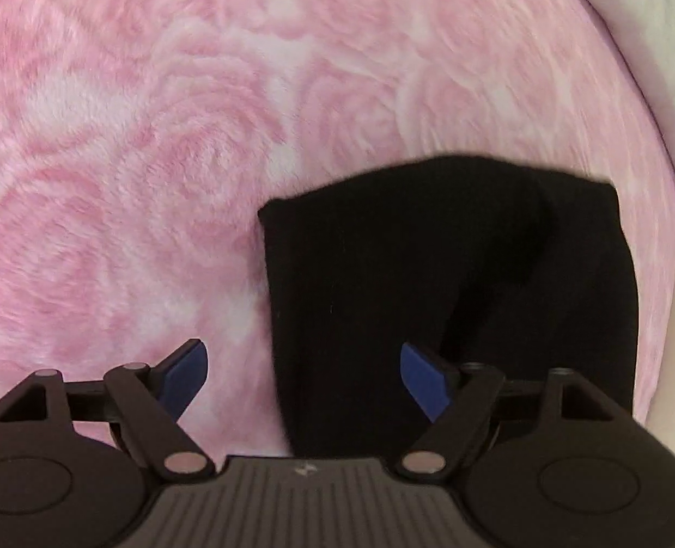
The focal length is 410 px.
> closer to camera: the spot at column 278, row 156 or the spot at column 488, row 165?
The spot at column 278, row 156
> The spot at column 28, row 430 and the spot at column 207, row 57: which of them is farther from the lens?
The spot at column 207, row 57
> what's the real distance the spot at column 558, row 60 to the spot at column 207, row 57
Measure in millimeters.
About 367 mm
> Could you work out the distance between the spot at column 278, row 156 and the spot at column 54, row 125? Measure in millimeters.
About 116 mm
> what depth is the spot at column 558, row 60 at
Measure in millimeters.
About 358 mm
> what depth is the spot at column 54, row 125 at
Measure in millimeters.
About 152 mm
